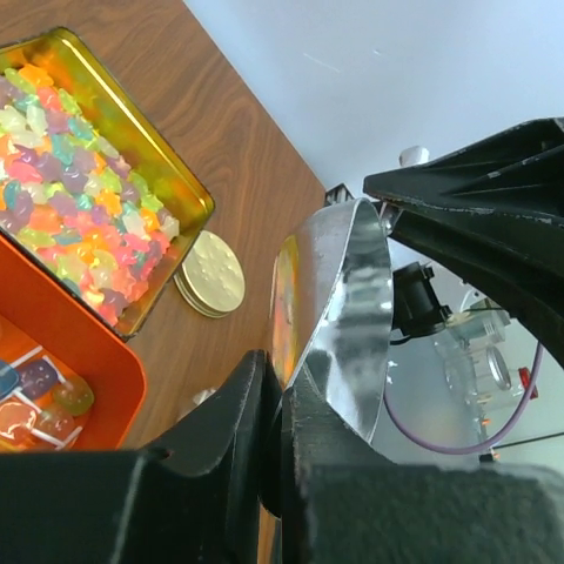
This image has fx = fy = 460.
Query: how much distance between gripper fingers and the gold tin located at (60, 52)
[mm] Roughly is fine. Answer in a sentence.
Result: The fingertips are 310mm from the gold tin located at (60, 52).
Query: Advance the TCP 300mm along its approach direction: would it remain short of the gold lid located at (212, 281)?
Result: No
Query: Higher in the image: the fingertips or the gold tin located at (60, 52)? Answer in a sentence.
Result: In the image, the gold tin located at (60, 52) appears higher than the fingertips.
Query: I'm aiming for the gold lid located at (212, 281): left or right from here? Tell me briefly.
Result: Left for the gold lid located at (212, 281).
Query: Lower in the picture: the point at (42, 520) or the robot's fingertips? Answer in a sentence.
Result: The point at (42, 520) is lower in the picture.
